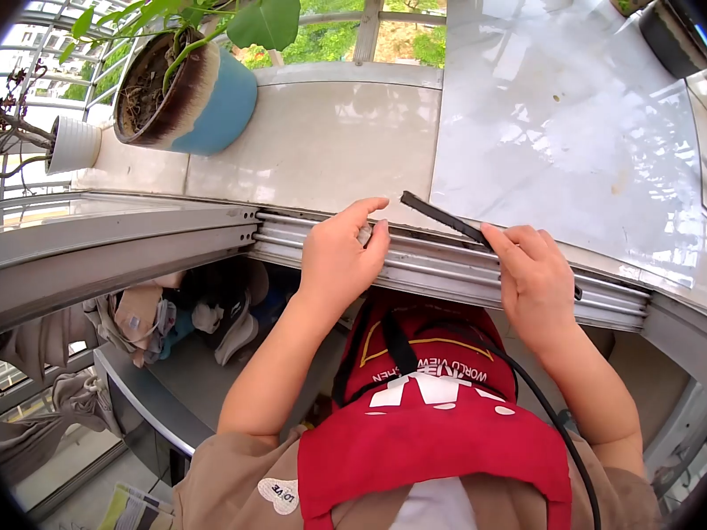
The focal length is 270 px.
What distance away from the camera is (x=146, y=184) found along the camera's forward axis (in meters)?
0.425

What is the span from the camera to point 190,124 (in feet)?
0.842

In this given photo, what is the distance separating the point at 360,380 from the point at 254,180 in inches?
13.12

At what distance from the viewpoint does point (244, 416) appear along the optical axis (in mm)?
250

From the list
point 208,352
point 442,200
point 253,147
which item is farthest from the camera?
point 208,352

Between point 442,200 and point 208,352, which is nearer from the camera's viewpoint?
point 442,200

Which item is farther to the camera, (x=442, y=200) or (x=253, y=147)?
(x=253, y=147)

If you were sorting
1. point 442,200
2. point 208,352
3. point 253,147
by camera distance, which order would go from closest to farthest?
1. point 442,200
2. point 253,147
3. point 208,352

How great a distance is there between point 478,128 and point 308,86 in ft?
0.789

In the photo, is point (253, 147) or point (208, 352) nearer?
point (253, 147)

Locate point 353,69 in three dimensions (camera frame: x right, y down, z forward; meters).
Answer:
(0.000, -0.272, 0.307)

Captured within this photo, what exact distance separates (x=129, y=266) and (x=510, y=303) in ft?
1.582

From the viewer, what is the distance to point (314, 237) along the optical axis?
0.254 meters

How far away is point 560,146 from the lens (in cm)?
26.0

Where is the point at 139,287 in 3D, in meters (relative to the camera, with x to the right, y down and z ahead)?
(-0.362, 0.040, 0.353)

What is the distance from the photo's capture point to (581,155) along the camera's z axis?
252 millimetres

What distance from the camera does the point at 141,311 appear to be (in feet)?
1.154

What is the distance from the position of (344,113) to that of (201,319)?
1.617 ft

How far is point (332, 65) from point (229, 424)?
49.0 centimetres

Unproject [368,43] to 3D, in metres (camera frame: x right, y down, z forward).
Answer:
(0.022, -0.315, 0.291)

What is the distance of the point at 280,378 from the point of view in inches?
9.97

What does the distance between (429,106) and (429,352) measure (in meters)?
0.328

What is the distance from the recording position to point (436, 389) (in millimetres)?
248
